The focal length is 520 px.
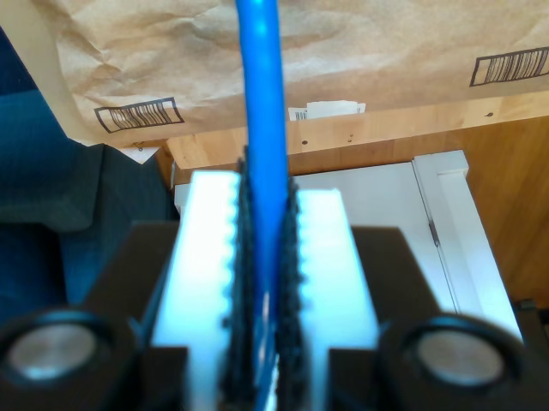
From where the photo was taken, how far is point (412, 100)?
519mm

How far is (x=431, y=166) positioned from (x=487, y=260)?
1.451ft

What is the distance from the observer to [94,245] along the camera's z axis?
46.14 inches

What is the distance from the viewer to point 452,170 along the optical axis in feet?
6.896

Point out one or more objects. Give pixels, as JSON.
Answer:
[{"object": "cable", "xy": [262, 112]}]

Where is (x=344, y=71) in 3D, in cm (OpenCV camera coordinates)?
(5.7, -12.0, 47.3)

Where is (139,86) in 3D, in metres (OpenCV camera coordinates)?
(-0.128, -0.107, 0.477)

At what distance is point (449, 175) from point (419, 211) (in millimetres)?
210

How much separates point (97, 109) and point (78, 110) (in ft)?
0.077

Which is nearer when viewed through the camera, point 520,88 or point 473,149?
point 520,88

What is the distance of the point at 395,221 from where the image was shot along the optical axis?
2001 mm

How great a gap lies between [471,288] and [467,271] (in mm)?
68

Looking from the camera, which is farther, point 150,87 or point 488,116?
point 488,116

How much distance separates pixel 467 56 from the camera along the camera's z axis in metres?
0.471

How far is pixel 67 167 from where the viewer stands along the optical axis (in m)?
1.065

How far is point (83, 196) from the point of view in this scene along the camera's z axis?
1108mm

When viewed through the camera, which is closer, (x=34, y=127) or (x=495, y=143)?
(x=34, y=127)

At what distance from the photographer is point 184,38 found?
0.444 m
